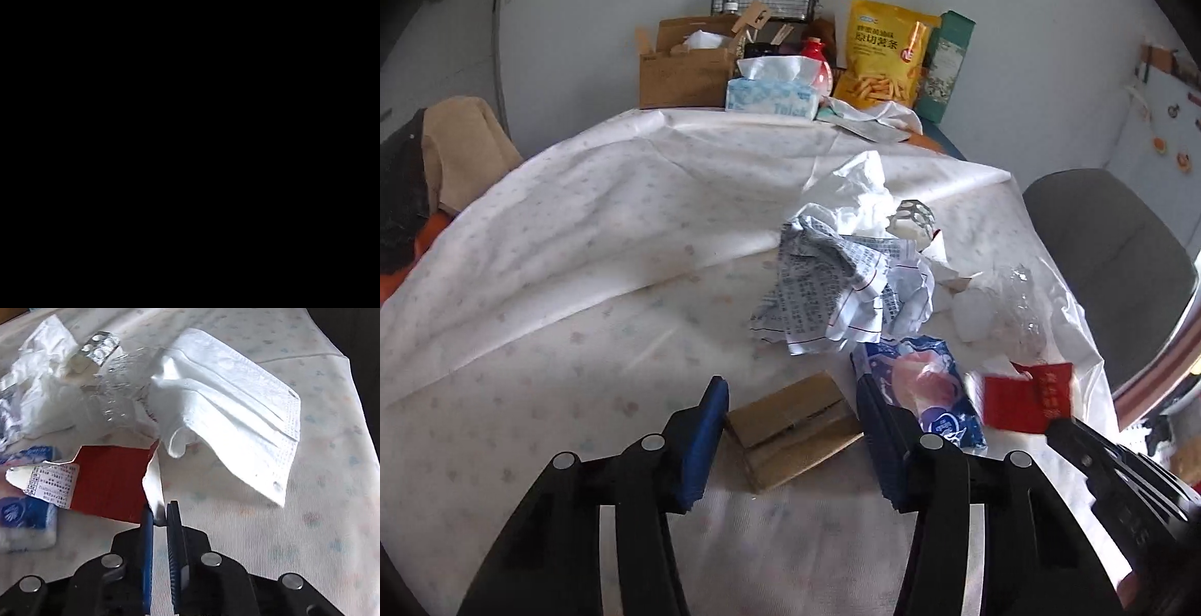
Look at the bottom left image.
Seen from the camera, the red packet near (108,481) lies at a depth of 5.5 inches.
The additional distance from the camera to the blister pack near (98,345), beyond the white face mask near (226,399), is 3.3 inches.
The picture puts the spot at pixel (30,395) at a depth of 7.3 inches.
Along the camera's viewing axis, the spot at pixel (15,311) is 17.3 inches out.
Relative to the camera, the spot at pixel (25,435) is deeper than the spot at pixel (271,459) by 1.8 inches.
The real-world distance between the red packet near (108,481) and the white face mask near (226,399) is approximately 3.0 inches.
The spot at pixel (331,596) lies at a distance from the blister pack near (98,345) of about 10.3 inches.
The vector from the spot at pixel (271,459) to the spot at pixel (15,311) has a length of 24.9 inches.
